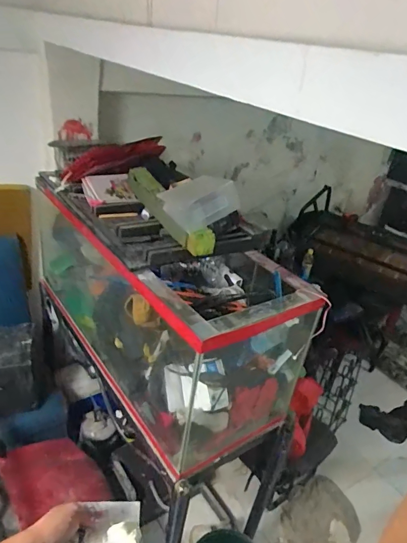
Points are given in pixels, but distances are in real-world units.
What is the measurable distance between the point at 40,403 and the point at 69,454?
35.3cm

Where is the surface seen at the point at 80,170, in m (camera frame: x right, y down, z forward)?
(-0.580, -0.474, 1.898)

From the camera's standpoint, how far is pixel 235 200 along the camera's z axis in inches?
49.36

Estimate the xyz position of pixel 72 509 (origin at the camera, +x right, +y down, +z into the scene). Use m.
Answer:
(-0.185, 0.338, 0.551)

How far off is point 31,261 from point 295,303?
1852 mm

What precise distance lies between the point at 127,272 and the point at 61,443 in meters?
1.175

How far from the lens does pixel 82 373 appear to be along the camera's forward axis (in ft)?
7.940

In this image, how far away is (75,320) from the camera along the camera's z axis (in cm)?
191.8

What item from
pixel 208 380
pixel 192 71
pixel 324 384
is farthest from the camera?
pixel 324 384

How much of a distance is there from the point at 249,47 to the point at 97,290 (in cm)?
127.7

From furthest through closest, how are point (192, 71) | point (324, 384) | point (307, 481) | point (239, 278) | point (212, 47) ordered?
point (324, 384)
point (307, 481)
point (239, 278)
point (192, 71)
point (212, 47)

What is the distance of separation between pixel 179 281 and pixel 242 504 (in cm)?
134.5

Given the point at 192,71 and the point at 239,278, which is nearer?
the point at 192,71

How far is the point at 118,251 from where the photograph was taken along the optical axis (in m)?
1.362

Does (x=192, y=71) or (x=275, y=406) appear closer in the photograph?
(x=192, y=71)

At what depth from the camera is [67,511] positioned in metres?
0.547

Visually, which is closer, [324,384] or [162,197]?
[162,197]

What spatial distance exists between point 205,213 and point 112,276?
0.618m

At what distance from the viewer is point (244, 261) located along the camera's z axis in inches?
58.50

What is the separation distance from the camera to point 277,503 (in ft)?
6.825

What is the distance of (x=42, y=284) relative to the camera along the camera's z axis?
2397 mm

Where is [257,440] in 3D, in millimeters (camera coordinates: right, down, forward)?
(195, 608, 1392)

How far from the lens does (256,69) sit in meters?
0.777
